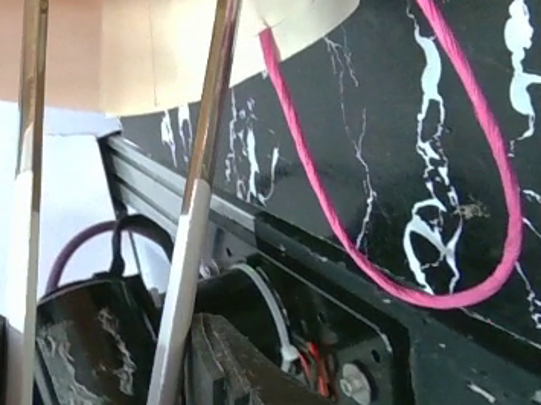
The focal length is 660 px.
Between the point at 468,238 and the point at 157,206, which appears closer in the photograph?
the point at 468,238

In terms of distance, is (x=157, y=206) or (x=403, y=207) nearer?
(x=403, y=207)

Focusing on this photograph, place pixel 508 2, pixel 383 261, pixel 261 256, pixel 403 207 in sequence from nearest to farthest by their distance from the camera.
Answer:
pixel 508 2 → pixel 403 207 → pixel 383 261 → pixel 261 256

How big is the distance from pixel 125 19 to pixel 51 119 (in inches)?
13.44

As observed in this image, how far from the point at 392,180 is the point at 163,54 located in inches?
4.08

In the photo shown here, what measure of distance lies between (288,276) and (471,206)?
13.7 cm

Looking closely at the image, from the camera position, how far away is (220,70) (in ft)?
0.48

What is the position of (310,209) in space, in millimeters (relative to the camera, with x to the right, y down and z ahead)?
(16, 3, 308)

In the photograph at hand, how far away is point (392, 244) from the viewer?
0.852 feet

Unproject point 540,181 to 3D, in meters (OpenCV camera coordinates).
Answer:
(0.069, -0.005, 0.193)

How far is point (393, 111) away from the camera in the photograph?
23.7 centimetres

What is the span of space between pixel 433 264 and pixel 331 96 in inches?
2.93

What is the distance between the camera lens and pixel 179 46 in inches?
10.63

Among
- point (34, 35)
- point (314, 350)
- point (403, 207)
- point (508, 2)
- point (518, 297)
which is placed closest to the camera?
point (34, 35)

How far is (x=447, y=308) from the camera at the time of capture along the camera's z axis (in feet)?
0.79

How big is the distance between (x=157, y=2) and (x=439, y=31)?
121 mm

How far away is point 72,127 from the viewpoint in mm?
600

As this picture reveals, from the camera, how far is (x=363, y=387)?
0.29 meters

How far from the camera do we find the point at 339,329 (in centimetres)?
30.7

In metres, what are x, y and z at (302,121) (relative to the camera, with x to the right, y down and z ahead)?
(0.012, -0.034, 0.292)

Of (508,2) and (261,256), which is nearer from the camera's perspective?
(508,2)

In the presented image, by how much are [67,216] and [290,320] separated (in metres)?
0.36

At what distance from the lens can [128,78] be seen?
0.899ft
